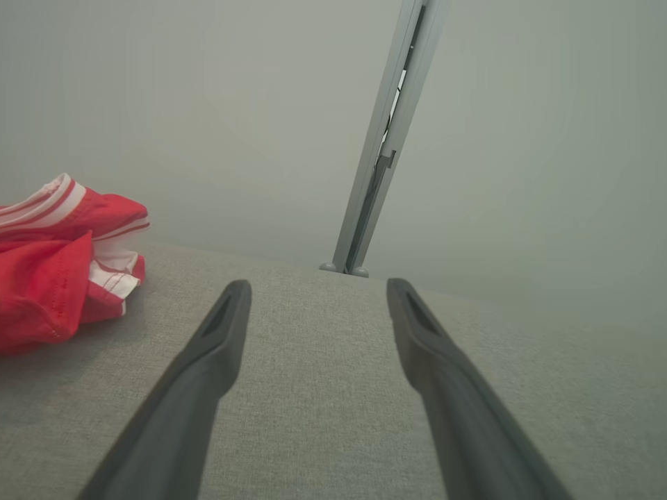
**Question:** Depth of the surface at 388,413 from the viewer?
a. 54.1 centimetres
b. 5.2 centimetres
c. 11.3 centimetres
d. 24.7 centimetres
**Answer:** d.

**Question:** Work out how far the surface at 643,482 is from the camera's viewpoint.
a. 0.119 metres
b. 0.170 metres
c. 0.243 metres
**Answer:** c.

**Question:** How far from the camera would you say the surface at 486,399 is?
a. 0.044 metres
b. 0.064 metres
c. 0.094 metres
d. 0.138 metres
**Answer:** b.

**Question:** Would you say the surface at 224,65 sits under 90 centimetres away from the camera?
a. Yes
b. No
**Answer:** a.

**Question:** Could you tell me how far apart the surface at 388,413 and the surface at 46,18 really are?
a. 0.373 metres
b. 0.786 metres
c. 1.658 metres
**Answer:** b.

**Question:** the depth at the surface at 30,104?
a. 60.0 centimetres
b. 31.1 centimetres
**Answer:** a.

